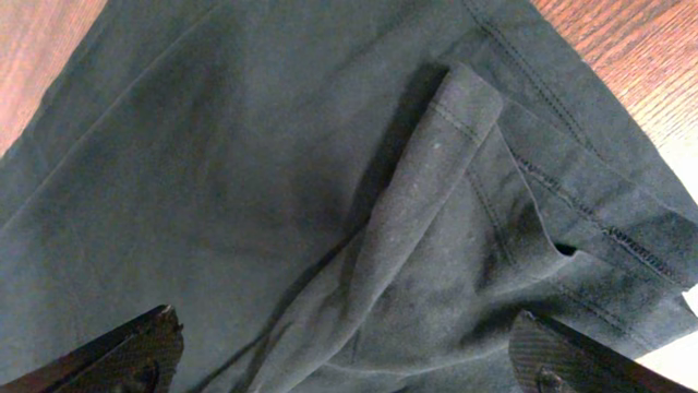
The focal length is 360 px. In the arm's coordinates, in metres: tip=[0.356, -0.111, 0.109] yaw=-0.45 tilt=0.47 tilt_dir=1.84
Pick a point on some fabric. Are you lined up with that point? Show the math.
Fabric: pixel (354, 175)
Spot straight below the gripper: (407, 245)
Gap right in the picture ≈ -0.034 m
Gap up in the picture ≈ 0.037 m
Picture right, in the arm's axes = (cos(yaw), sin(yaw)) = (cos(-0.45), sin(-0.45)) = (0.900, -0.435)
Picture up, in the arm's axes = (-sin(yaw), cos(yaw)) = (0.435, 0.900)
Move = gap right * picture right + gap up * picture up = -0.034 * (0.900, -0.435) + 0.037 * (0.435, 0.900) = (-0.015, 0.048) m
Target = tip + move = (0.356, -0.111) + (-0.015, 0.048) = (0.341, -0.063) m
Length of the move = sqrt((-0.015)^2 + 0.048^2) = 0.050 m
Lined up (within 0.02 m)? 0.050 >= 0.02, so no
